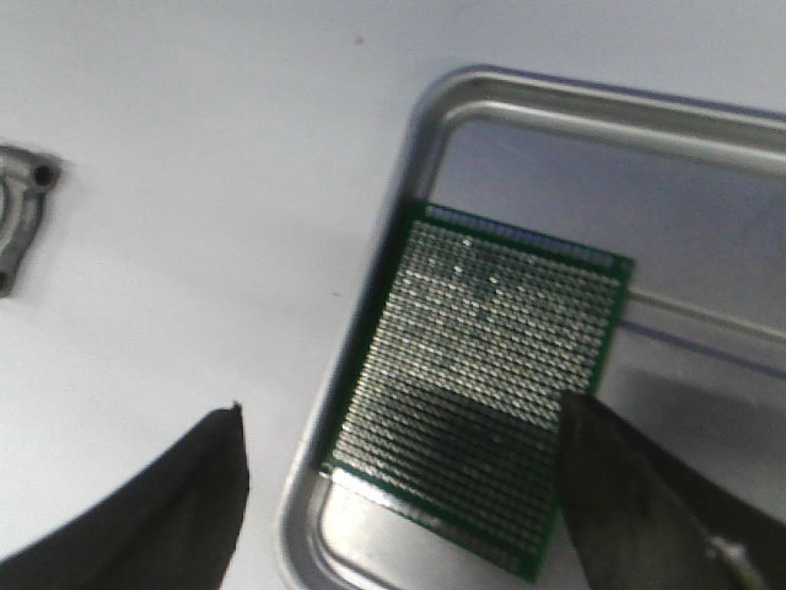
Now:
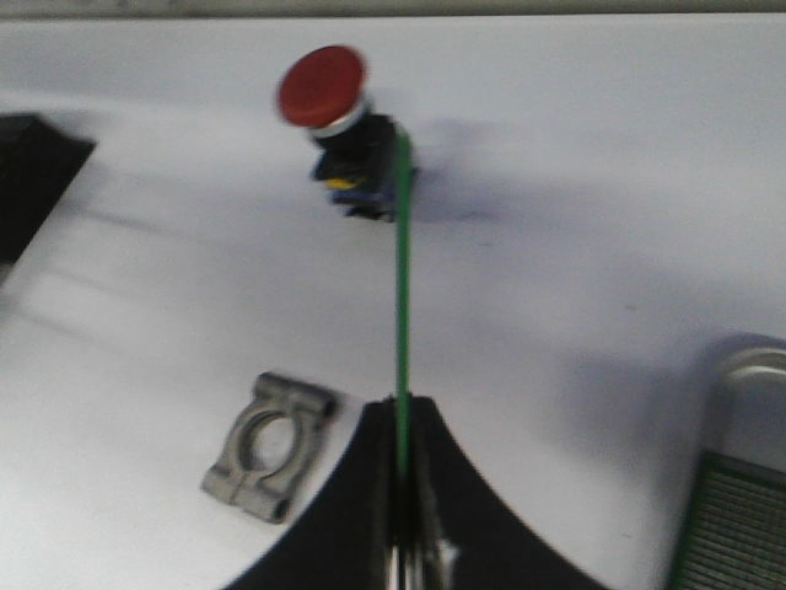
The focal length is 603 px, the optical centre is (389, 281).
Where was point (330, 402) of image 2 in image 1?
[45, 168]
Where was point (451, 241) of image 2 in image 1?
out of view
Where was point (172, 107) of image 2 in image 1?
out of view
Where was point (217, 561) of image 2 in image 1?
out of view
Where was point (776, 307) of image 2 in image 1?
[512, 32]
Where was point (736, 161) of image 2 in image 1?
out of view
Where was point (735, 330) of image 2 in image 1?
[464, 61]
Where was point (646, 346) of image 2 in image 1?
[374, 86]
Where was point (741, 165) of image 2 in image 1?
out of view
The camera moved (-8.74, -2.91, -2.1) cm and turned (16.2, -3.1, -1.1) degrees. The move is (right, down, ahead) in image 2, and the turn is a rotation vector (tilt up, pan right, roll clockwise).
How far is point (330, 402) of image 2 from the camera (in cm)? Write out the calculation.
Match in image 1: (45, 168)
Lens distortion: small
Corrected for the turn = (45, 168) rotated by (-16.2, 3.1, 1.1) degrees = (92, 335)
Disparity in x = 92 - 330 = -238 px
Pixels from centre = 92 - 389 = -297 px
Depth = (focal length * move right - pixels from centre * move ahead) / disparity = (603 * (-8.74) - (-297) * (-2.1)) / (-238) = (-5270.22 - 623.7) / (-238) = -5893.92 / (-238) = 24.8 cm
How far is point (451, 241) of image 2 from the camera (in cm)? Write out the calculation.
Match in image 1: out of view, so can't triangulate
Estimated depth: about 27.3 cm
